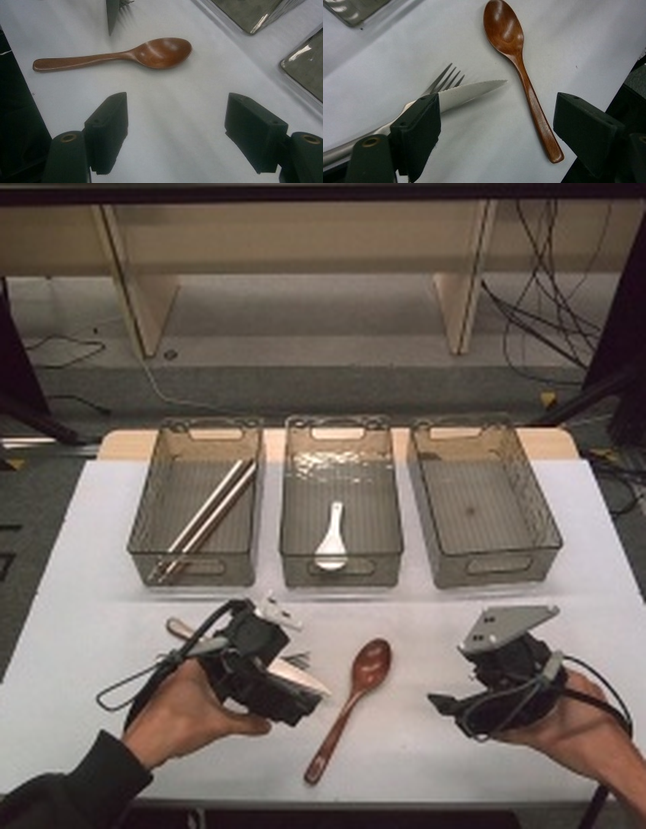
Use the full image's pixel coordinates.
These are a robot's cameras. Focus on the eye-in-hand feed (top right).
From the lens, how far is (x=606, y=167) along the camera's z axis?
0.07 m

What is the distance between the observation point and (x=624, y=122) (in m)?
0.23

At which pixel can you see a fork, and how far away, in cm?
(436, 83), 17.2 cm

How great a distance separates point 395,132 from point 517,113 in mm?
131

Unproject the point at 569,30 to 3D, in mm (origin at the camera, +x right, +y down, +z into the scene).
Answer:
(107, -76, 206)

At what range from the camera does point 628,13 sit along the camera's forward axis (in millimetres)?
224

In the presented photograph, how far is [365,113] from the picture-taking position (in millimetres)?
158

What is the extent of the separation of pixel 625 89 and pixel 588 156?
344 millimetres

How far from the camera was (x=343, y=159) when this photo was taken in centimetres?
14.2

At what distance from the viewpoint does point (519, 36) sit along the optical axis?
18.0 cm

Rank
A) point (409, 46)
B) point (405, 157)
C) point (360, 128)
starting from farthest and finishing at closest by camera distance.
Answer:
point (409, 46) → point (360, 128) → point (405, 157)

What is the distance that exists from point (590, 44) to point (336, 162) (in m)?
0.29

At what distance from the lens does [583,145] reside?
77 millimetres

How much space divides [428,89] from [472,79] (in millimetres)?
47

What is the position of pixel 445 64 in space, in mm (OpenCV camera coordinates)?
(-42, -29, 178)

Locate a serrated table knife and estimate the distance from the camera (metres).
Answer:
(469,92), 0.154 metres

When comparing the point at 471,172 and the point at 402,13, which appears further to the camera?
the point at 402,13

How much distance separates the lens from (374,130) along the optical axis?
149 millimetres

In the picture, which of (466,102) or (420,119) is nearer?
(420,119)
